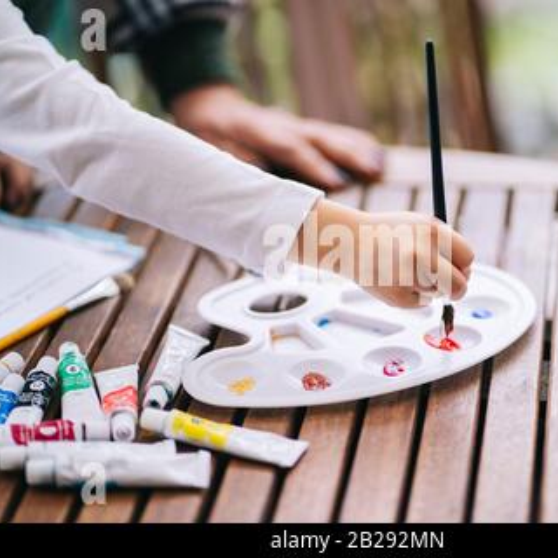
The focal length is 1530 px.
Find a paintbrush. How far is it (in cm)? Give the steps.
Position in the image: (436, 161)
Opposite edges: (429, 39), (447, 335)
Apparent size = √((447 - 429)² + (335 - 39)²) = 297 px
True size ≈ 17.9 cm
Distance = focal length · true size / apparent size = 1530 · 17.9 / 297 = 92.2 cm
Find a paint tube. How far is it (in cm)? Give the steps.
Position in the image: (122, 471)
Opposite edges: (25, 471), (210, 469)
Apparent size = √((210 - 25)² + (471 - 469)²) = 185 px
True size ≈ 10.3 cm
Distance = focal length · true size / apparent size = 1530 · 10.3 / 185 = 85.2 cm
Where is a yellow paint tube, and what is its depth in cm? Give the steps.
Position in the image: (224, 436)
Opposite edges: (142, 417), (302, 454)
Apparent size = √((302 - 142)² + (454 - 417)²) = 164 px
True size ≈ 9.4 cm
Distance = focal length · true size / apparent size = 1530 · 9.4 / 164 = 87.7 cm
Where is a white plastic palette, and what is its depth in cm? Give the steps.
Position in the image: (344, 337)
Opposite edges: (187, 368), (532, 316)
Apparent size = √((532 - 187)² + (368 - 316)²) = 349 px
True size ≈ 22.2 cm
Distance = focal length · true size / apparent size = 1530 · 22.2 / 349 = 97.3 cm
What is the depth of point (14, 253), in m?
1.090
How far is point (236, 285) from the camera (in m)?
1.047
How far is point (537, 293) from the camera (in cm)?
102.4
